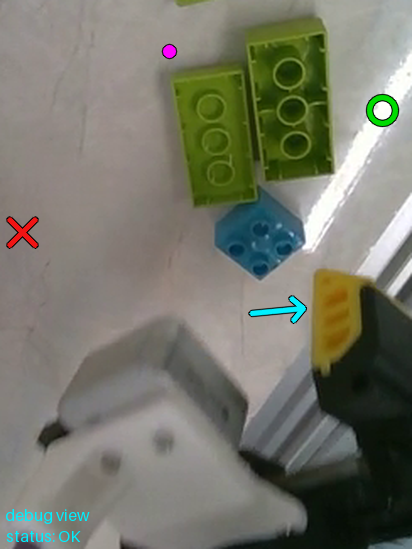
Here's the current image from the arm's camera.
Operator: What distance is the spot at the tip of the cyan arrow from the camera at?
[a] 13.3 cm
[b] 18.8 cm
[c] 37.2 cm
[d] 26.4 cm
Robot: [c] 37.2 cm
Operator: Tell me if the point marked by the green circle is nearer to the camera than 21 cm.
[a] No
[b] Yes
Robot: [a] No
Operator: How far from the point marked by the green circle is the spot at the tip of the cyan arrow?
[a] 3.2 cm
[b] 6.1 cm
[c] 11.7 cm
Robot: [c] 11.7 cm
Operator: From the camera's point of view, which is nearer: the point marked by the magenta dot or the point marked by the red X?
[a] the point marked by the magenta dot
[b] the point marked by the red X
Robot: [a] the point marked by the magenta dot
